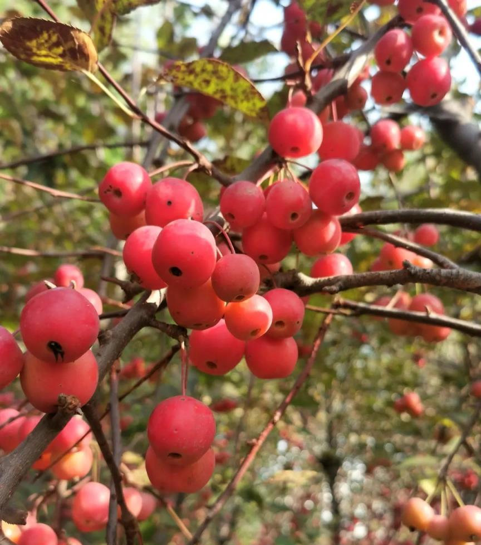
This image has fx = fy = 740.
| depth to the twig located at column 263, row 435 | 25.0 cm |
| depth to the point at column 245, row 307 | 20.3 cm |
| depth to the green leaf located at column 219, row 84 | 25.8 cm |
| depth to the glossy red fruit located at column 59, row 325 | 17.6 cm |
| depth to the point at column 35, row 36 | 22.4 cm |
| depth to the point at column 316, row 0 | 28.4 cm |
